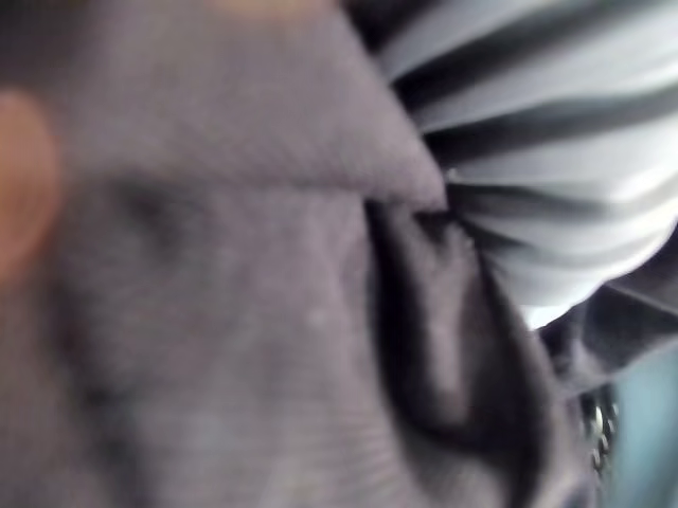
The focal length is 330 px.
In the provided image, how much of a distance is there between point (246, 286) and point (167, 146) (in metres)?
0.033

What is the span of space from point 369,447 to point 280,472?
0.018 meters

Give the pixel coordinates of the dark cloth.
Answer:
[212, 316]

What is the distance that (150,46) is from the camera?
0.061 metres

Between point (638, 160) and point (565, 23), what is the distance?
0.115ft

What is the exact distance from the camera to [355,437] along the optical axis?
0.063 metres

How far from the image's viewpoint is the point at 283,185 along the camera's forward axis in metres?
0.062

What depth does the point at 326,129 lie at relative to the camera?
0.072 metres

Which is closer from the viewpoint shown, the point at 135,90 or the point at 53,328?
the point at 53,328

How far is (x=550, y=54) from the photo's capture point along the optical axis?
0.219 feet

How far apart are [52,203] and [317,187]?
1.66 inches

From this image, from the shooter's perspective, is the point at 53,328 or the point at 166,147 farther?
the point at 166,147

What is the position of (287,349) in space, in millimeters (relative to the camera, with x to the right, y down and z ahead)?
(-10, 13, 57)

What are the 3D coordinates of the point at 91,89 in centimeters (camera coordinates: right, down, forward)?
(-4.4, -3.2, 5.8)

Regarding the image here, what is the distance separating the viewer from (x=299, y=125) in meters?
0.070

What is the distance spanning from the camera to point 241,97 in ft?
0.214

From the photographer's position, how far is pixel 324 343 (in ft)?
0.209
